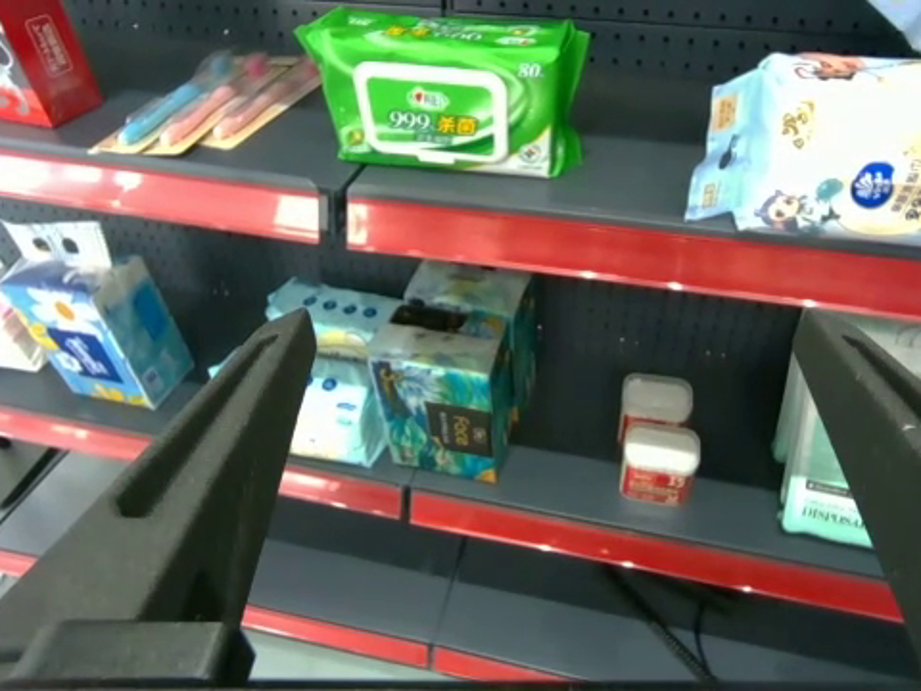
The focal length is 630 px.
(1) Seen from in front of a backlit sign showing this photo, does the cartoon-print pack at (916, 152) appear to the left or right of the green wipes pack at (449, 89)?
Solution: right
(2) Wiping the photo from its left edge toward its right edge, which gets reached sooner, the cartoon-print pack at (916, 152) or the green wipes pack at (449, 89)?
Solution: the green wipes pack
